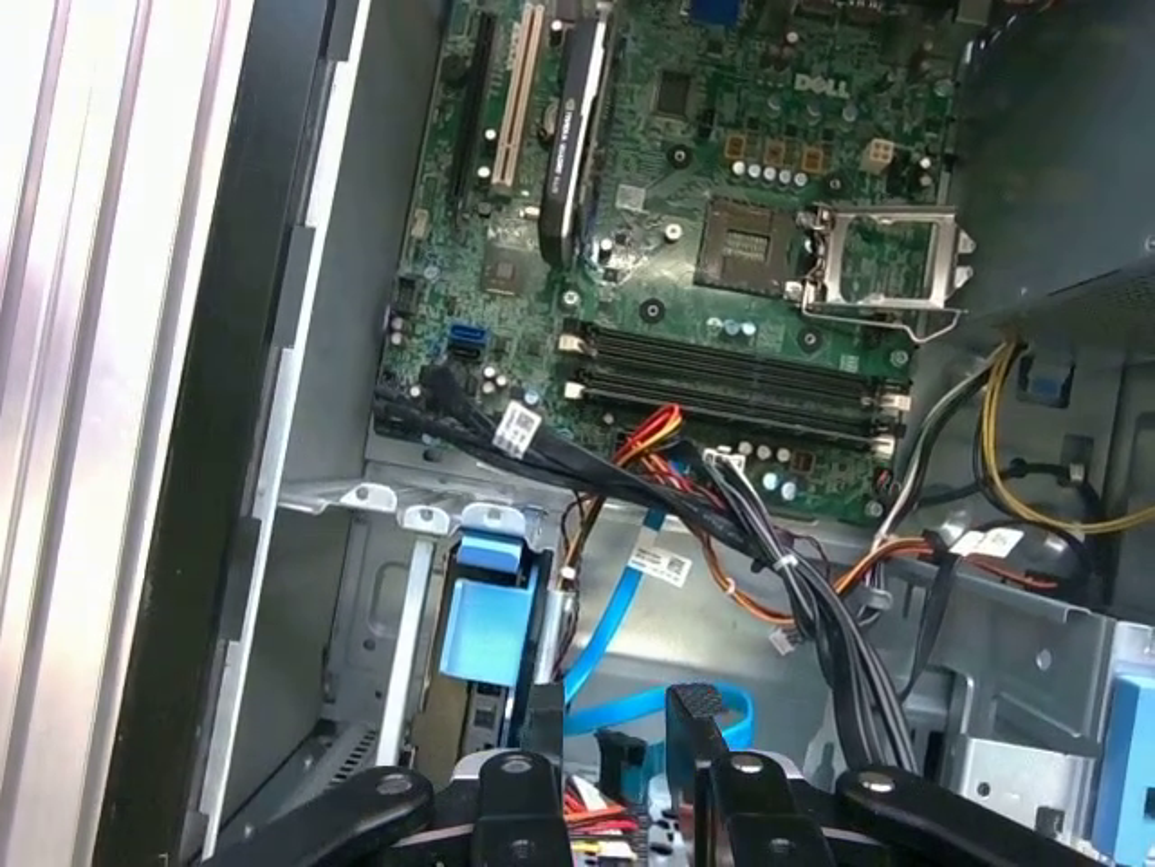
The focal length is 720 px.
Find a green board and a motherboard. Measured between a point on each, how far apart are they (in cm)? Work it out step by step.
Green board: at (796, 91), depth ~ 33.8 cm
Motherboard: at (679, 197), depth ~ 33.7 cm
Gap in the image plane ~ 7.6 cm
Depth gap = 33.8 - 33.7 = 0.1 cm
Straight-line distance = sqrt(gap in the image plane**2 + depth gap**2) = sqrt(7.6**2 + 0.1**2) = 7.6 cm
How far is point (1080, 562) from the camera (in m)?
0.298
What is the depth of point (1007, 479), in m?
0.343
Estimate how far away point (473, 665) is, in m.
0.193
